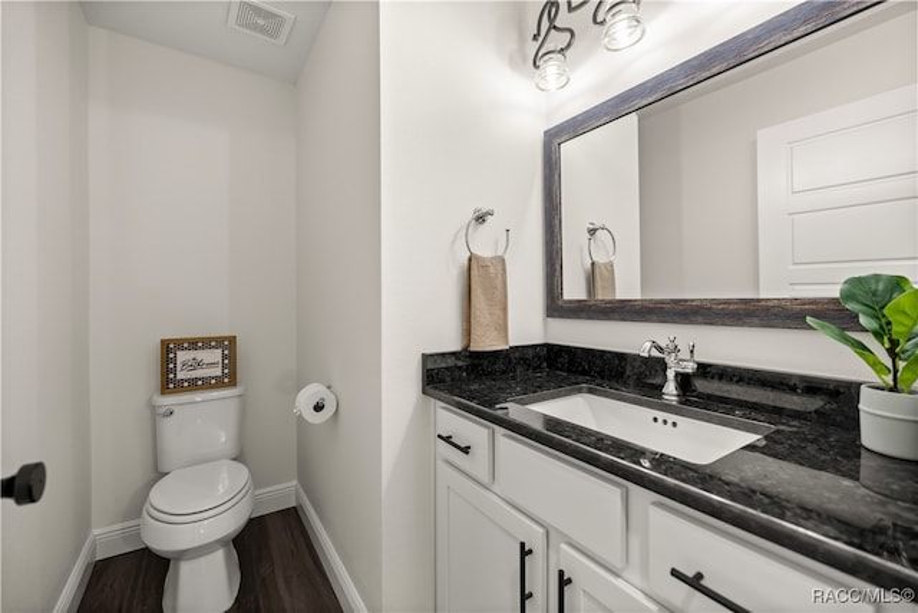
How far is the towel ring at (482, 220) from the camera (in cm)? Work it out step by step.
Endpoints: (474, 209), (474, 253)
Actual size ≈ 15.6 cm
Apparent size = 253 − 209 = 44 px
Focal length ≈ 400 px
Depth = focal length × actual size / apparent size = 400 × 15.6 / 44 = 141.8 cm
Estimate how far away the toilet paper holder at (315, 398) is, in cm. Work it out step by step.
Endpoints: (295, 396), (332, 396)
Actual size ≈ 14.8 cm
Apparent size = 332 − 295 = 37 px
Depth = focal length × actual size / apparent size = 400 × 14.8 / 37 = 160.0 cm
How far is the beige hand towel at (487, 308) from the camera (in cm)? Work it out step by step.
Endpoints: (486, 255), (486, 351)
Actual size ≈ 33.0 cm
Apparent size = 351 − 255 = 96 px
Depth = focal length × actual size / apparent size = 400 × 33.0 / 96 = 137.5 cm
